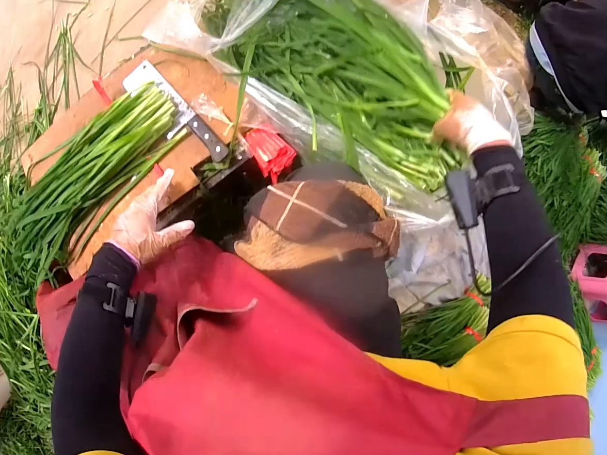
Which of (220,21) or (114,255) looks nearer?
(114,255)

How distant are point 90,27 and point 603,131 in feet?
7.25

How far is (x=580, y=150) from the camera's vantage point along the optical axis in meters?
0.92

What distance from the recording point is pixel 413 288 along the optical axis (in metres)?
0.91

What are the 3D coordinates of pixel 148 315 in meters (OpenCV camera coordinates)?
(-0.212, 0.122, 0.383)

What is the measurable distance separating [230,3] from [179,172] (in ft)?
1.14

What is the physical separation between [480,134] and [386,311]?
0.901 ft

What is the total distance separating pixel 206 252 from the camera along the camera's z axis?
611mm

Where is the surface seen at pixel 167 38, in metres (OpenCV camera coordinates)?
(-0.237, -0.307, 0.428)

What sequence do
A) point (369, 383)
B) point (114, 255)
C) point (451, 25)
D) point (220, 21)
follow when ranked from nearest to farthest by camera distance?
point (369, 383), point (114, 255), point (220, 21), point (451, 25)

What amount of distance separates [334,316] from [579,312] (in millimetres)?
1078

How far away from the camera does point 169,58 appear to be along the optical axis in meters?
0.52

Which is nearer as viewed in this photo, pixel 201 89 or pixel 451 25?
pixel 201 89

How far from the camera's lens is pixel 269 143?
0.55 metres

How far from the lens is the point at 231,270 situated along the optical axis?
49.1cm

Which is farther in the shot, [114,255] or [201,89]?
[201,89]

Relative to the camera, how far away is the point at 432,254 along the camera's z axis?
2.994 ft

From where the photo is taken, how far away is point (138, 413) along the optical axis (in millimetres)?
227

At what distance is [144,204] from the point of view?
413 millimetres

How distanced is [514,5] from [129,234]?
1710mm

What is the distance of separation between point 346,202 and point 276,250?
0.369 ft

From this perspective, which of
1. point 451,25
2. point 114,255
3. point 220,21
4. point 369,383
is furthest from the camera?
point 451,25

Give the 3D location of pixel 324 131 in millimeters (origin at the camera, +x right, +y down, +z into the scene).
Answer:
(33, -154, 492)
